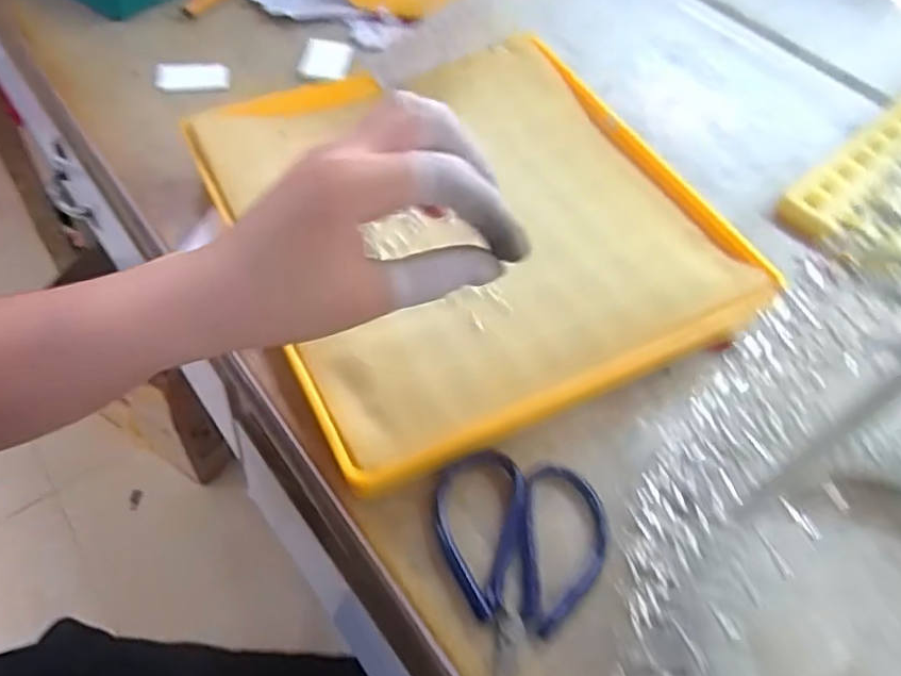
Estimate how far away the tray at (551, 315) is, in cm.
41.1
